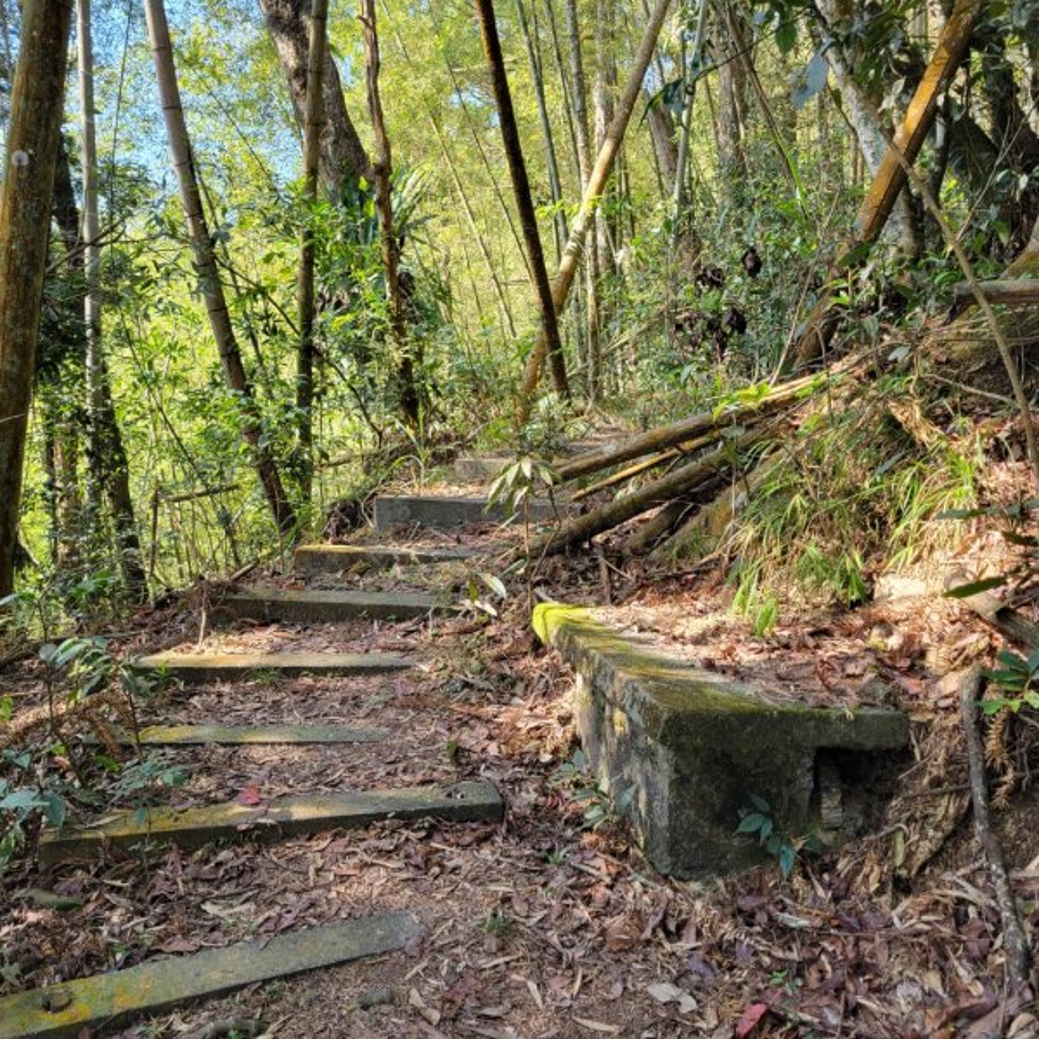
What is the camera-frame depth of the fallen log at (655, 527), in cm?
312.7
